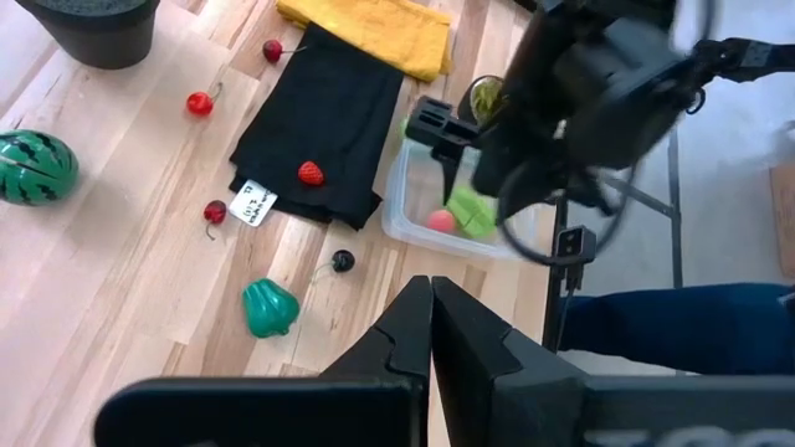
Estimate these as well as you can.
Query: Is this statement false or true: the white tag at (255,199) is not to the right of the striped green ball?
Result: False
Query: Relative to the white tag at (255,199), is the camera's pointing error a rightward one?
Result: Yes
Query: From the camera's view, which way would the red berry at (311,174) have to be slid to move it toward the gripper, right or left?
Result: Right
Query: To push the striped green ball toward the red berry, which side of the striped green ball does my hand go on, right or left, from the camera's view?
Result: Left
